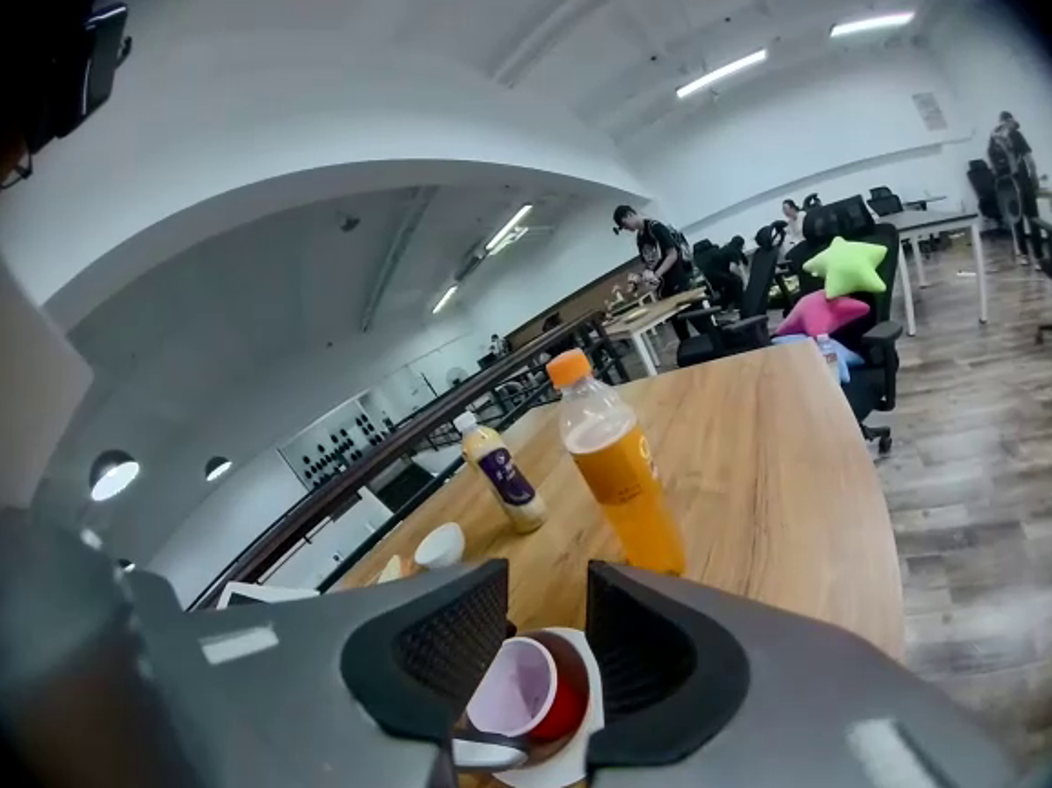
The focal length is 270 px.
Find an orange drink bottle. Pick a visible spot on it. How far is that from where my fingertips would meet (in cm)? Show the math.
Where the fingertips would meet: pixel (524, 565), depth ≈ 10.7 cm
Orange drink bottle: pixel (605, 441), depth ≈ 19.6 cm
Ahead = object depth - fingertip depth = 19.6 - 10.7 = 8.9 cm
Right of the fingertips ≈ 5.3 cm
Down from the fingertips ≈ -4.9 cm
Straight-line distance = sqrt(ahead^2 + right^2 + down^2) = sqrt(8.9^2 + 5.3^2 + (-4.9)^2) = 11.5 cm
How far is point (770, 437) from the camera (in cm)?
33.5
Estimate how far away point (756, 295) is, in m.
1.299
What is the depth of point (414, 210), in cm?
307.2
